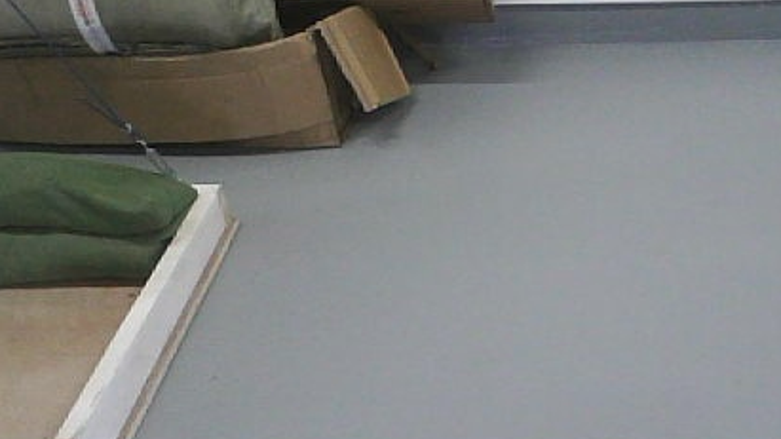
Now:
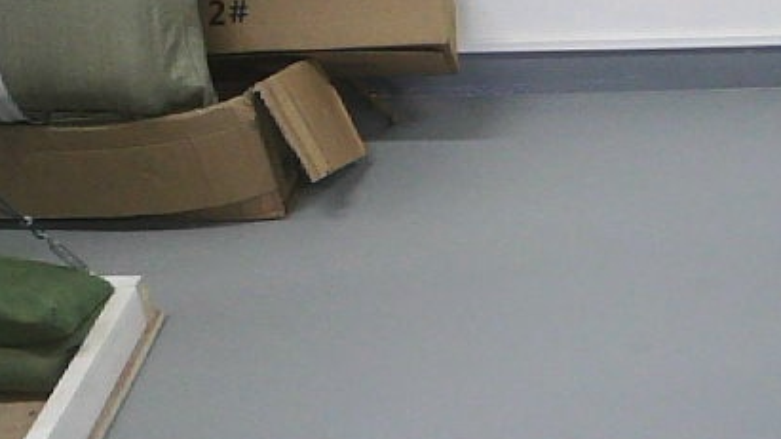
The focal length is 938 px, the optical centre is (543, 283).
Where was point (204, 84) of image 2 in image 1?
[271, 21]
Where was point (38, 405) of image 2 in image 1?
[137, 287]
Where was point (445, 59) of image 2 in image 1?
[484, 7]
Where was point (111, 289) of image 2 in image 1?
[196, 194]
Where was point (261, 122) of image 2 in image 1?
[321, 57]
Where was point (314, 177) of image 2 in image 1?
[366, 107]
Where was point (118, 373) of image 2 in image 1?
[203, 264]
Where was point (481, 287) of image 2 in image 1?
[517, 203]
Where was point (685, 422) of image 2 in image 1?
[697, 308]
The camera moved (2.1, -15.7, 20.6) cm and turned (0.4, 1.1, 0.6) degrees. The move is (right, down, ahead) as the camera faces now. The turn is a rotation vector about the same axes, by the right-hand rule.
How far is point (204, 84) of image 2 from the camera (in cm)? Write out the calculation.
In image 1: (271, 21)
Lens distortion: small
Corrected for the turn = (271, 21) rotated by (-0.4, -1.1, -0.6) degrees = (249, 30)
Shift in y = 30 - 84 = -54 px
Pixels from centre = 30 - 283 = -253 px
Depth = (focal length * move down - pixels from centre * move ahead) / shift = (938 * (-15.7) - (-253) * 20.6) / (-54) = (-14726.6 - (-5211.8)) / (-54) = -9514.8 / (-54) = 176.2 cm
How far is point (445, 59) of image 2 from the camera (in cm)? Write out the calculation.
In image 1: (484, 7)
Lens distortion: small
Corrected for the turn = (484, 7) rotated by (-0.4, -1.1, -0.6) degrees = (463, 14)
Shift in y = 14 - 59 = -45 px
Pixels from centre = 14 - 283 = -269 px
Depth = (focal length * move down - pixels from centre * move ahead) / shift = (938 * (-15.7) - (-269) * 20.6) / (-45) = (-14726.6 - (-5541.4)) / (-45) = -9185.2 / (-45) = 204.1 cm
